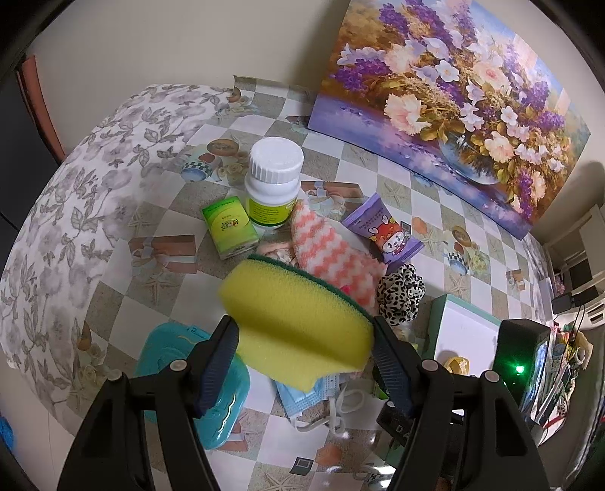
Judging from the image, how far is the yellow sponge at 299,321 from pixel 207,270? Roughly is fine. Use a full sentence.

The distance of the yellow sponge at 299,321 from pixel 207,270 is about 17 cm.

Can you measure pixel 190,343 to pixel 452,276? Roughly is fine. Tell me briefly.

Straight-line distance, pixel 190,343 to pixel 452,276: 35 cm.

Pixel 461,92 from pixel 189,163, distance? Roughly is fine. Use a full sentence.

The vector from pixel 461,92 to pixel 189,163 has a length of 46 cm.

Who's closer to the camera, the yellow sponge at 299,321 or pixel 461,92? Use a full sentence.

Of the yellow sponge at 299,321 and pixel 461,92, the camera is closer to the yellow sponge at 299,321.

